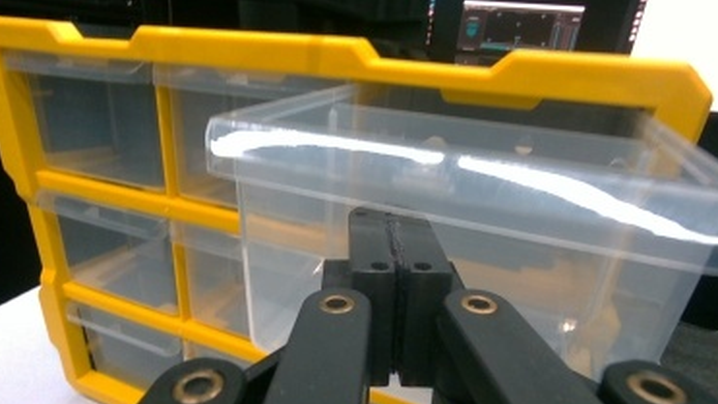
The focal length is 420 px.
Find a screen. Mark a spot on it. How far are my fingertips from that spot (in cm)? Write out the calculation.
Where the fingertips would meet: pixel (382, 260), depth ~ 11.2 cm
Screen: pixel (521, 26), depth ~ 130.6 cm
Ahead = object depth - fingertip depth = 130.6 - 11.2 = 119.4 cm
Right of the fingertips ~ 53.2 cm
Down from the fingertips ~ -64.5 cm
Distance = sqrt(ahead**2 + right**2 + down**2) = sqrt(119.4**2 + 53.2**2 + (-64.5)**2) = 145.8 cm
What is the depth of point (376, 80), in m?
0.19
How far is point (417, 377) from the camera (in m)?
0.09
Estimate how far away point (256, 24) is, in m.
1.35
